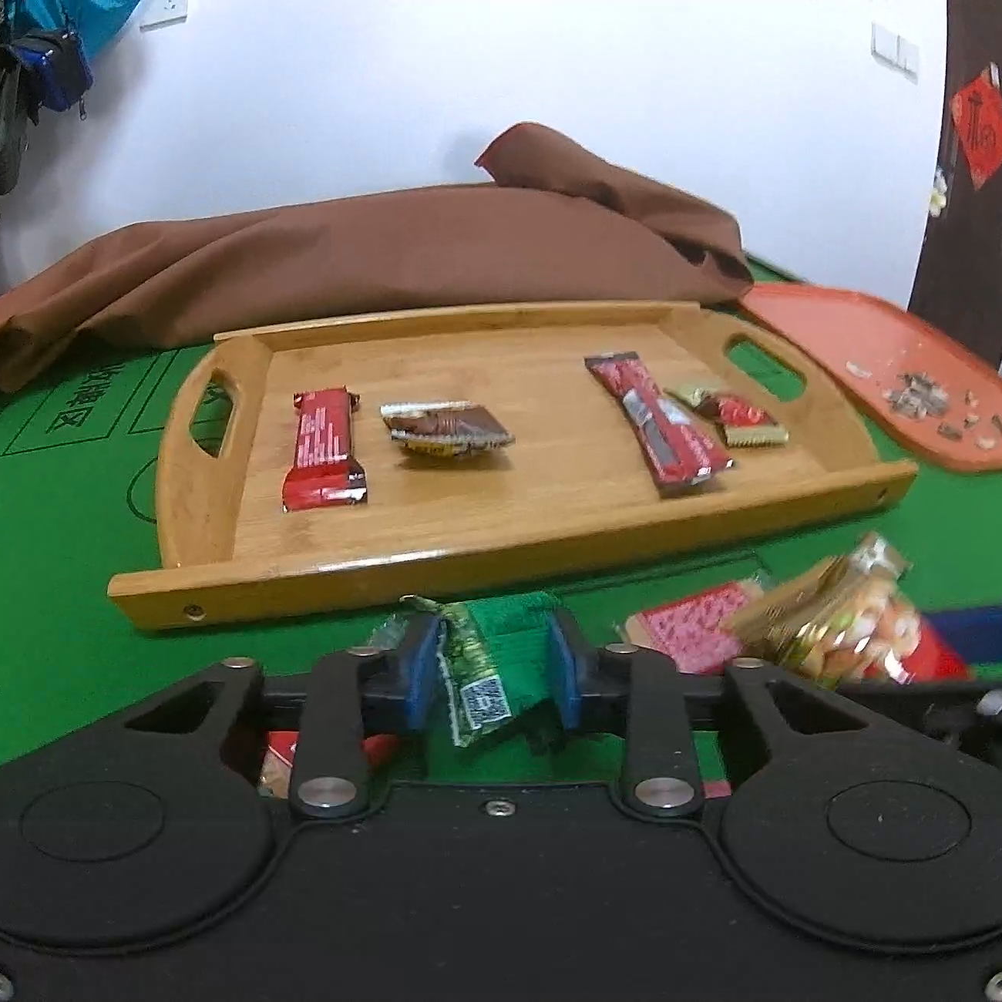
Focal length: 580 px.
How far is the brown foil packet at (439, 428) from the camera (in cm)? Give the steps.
Physical span ≈ 5.4 cm
Opposite edges: (388, 431), (504, 426)
Apparent span = √((504 − 388)² + (431 − 426)²) = 116 px
Distance = focal length × physical span / apparent span = 580 × 5.4 / 116 = 27.0 cm
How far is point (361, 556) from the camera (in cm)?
19.3
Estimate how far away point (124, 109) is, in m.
0.654
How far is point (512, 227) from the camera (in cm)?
51.1
